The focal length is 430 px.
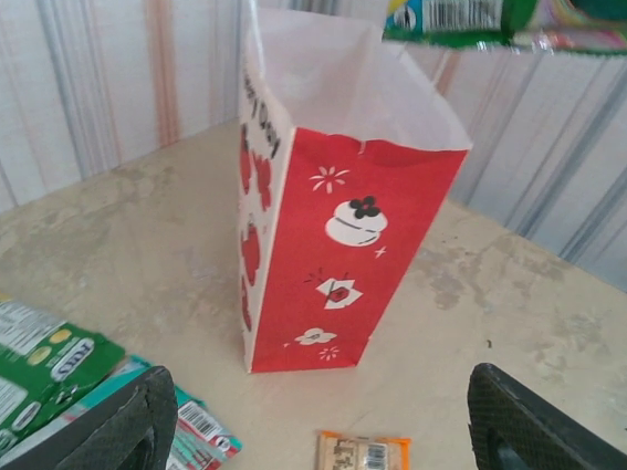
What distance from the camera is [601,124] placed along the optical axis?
0.570 metres

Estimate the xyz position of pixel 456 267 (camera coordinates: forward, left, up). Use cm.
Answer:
(56.7, -18.8, -4.2)

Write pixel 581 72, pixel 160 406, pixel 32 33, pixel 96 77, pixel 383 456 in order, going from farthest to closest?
pixel 581 72 → pixel 96 77 → pixel 32 33 → pixel 383 456 → pixel 160 406

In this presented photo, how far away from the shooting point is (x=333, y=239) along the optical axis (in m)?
0.300

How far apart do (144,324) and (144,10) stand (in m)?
0.377

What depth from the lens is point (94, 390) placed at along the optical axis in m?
0.354

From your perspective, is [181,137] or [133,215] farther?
[181,137]

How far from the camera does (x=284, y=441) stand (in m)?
0.370

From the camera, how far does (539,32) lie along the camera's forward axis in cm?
19.4

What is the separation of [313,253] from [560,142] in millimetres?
487

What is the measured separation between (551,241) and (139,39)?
26.26 inches

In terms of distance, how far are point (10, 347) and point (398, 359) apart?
35.8 centimetres

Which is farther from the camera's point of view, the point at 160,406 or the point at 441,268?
the point at 441,268

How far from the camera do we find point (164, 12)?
546 mm

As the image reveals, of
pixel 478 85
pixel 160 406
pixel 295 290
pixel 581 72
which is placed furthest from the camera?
pixel 478 85

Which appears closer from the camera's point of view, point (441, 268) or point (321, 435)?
point (321, 435)

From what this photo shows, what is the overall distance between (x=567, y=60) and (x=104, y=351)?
647 mm

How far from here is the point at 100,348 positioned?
1.294ft

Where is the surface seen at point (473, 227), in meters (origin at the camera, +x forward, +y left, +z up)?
(0.638, -0.238, 0.011)

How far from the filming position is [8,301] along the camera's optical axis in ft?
1.302

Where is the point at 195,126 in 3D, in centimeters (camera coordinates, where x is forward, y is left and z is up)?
(69.3, 19.0, 17.4)

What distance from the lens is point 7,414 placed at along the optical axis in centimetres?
32.7

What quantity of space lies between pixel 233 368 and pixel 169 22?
0.445 m
